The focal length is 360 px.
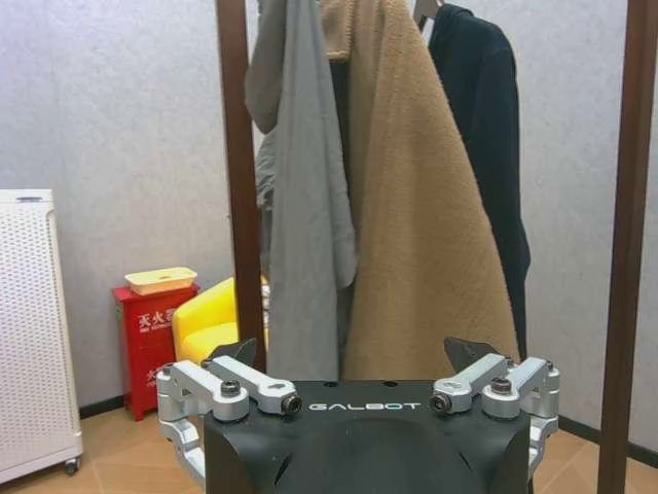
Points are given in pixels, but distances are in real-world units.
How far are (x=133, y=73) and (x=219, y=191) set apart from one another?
0.552 metres

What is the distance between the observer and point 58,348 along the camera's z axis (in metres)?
1.049

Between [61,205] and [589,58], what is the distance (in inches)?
71.90

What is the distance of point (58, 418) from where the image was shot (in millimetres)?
1069

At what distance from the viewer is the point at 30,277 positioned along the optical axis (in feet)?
3.275

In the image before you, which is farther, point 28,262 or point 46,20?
point 46,20

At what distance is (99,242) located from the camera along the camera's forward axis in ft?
4.407

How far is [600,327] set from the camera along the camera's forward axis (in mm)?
1179

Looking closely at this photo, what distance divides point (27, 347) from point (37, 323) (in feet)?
0.232

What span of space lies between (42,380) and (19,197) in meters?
0.531

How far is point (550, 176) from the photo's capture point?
122.9 centimetres

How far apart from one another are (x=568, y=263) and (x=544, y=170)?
1.088 feet

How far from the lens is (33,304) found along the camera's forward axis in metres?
1.008

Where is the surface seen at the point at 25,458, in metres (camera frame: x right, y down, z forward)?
(-0.852, 0.611, 1.033)

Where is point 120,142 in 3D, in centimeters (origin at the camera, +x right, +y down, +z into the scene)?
(-75.7, -39.8, 136.0)

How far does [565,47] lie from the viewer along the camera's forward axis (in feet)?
3.801

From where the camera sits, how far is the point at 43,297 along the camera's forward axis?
102.0cm

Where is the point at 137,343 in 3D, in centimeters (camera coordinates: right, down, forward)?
(-65.8, 34.7, 129.1)

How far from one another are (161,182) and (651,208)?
1.686 meters

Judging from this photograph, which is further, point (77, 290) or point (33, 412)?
point (77, 290)
